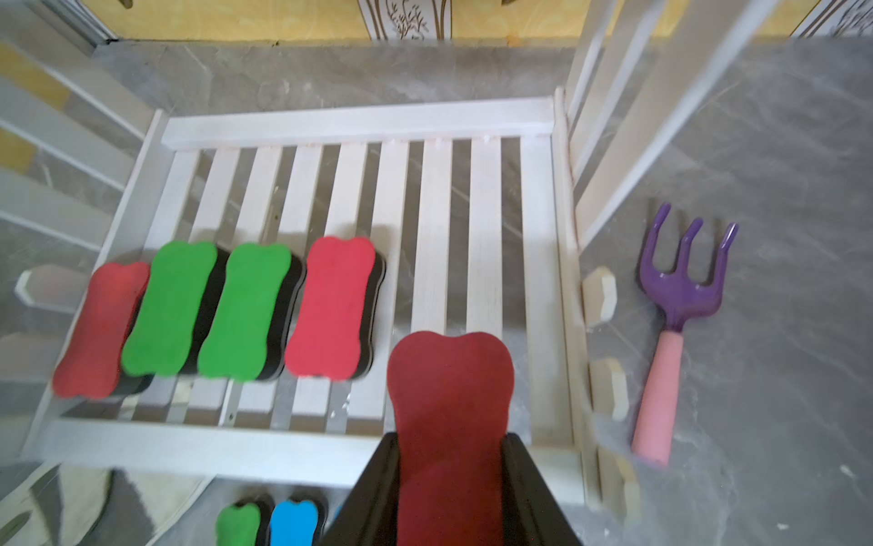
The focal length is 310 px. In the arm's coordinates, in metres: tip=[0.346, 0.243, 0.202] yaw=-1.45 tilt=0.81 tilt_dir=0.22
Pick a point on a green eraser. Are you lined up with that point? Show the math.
Green eraser: at (241, 353)
Where the gripper would land if it went straight down: (447, 450)
Offset right in the picture ~ -0.111 m
Offset up in the picture ~ 0.032 m
Picture right, in the arm's axes = (cos(yaw), sin(yaw)) = (cos(-1.45), sin(-1.45)) = (0.121, -0.993)
Picture up, in the arm's axes = (-sin(yaw), cos(yaw)) = (0.993, 0.121)
Move = offset right * picture right + offset up * picture up = -0.111 * (0.121, -0.993) + 0.032 * (0.993, 0.121) = (0.018, 0.114) m
Goal = tip + move = (0.346, 0.243) + (0.018, 0.114) = (0.364, 0.357) m
Distance to move = sqrt(0.018**2 + 0.114**2) = 0.115 m
Lined up (within 0.02 m)? 0.115 >= 0.02, so no
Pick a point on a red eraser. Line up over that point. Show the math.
Red eraser: at (328, 349)
Where the gripper would land if it went straight down: (447, 450)
Offset right in the picture ~ -0.063 m
Offset up in the picture ~ 0.033 m
Picture right, in the arm's axes = (cos(yaw), sin(yaw)) = (cos(-1.45), sin(-1.45)) = (0.121, -0.993)
Picture up, in the arm's axes = (-sin(yaw), cos(yaw)) = (0.993, 0.121)
Move = offset right * picture right + offset up * picture up = -0.063 * (0.121, -0.993) + 0.033 * (0.993, 0.121) = (0.025, 0.067) m
Goal = tip + move = (0.346, 0.243) + (0.025, 0.067) = (0.371, 0.310) m
Distance to move = sqrt(0.025**2 + 0.067**2) = 0.072 m
Lined up before the move (within 0.02 m)? 0.072 >= 0.02, so no
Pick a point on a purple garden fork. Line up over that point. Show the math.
Purple garden fork: at (686, 300)
Where the gripper would land if it went straight down: (447, 450)
Offset right in the picture ~ 0.200 m
Offset up in the picture ~ 0.092 m
Picture right, in the arm's axes = (cos(yaw), sin(yaw)) = (cos(-1.45), sin(-1.45)) = (0.121, -0.993)
Picture up, in the arm's axes = (-sin(yaw), cos(yaw)) = (0.993, 0.121)
Move = offset right * picture right + offset up * picture up = 0.200 * (0.121, -0.993) + 0.092 * (0.993, 0.121) = (0.116, -0.187) m
Goal = tip + move = (0.346, 0.243) + (0.116, -0.187) = (0.462, 0.056) m
Distance to move = sqrt(0.116**2 + (-0.187)**2) = 0.220 m
Lined up before the move (within 0.02 m)? 0.220 >= 0.02, so no
